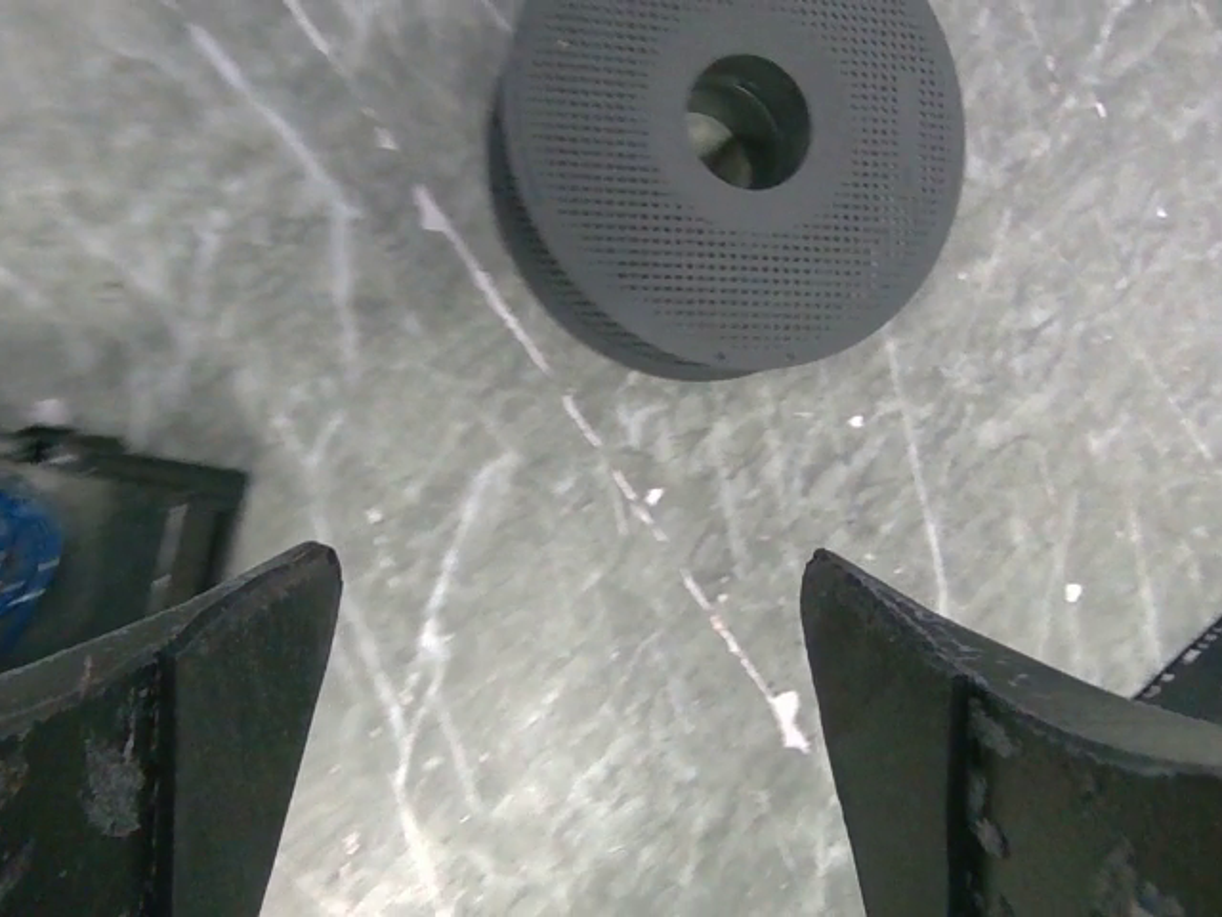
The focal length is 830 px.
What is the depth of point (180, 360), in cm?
34.6
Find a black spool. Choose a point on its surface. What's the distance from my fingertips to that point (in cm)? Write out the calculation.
Where the fingertips would meet: pixel (567, 560), depth ≈ 14.9 cm
Black spool: pixel (724, 148), depth ≈ 37.5 cm
Ahead = object depth − fingertip depth = 37.5 − 14.9 = 22.6 cm
Right of the fingertips ≈ 6.2 cm
Down from the fingertips ≈ -16.1 cm
Straight-line distance = √(ahead² + right² + down²) = √(22.6² + 6.2² + (-16.1)²) = 28.4 cm
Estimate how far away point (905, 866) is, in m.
0.099
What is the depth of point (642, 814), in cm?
39.4
